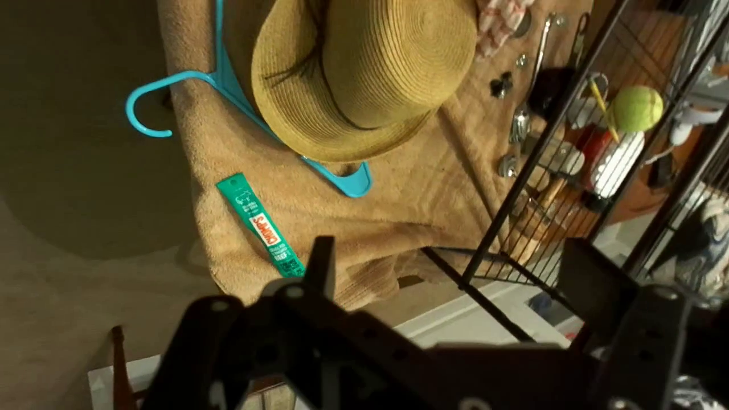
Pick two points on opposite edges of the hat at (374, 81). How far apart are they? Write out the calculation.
True span ≈ 21.7 cm
Endpoints: (250, 81), (461, 81)
Apparent span = 461 - 250 = 211 px
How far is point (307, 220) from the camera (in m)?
0.59
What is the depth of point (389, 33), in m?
0.37
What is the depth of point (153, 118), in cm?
109.6
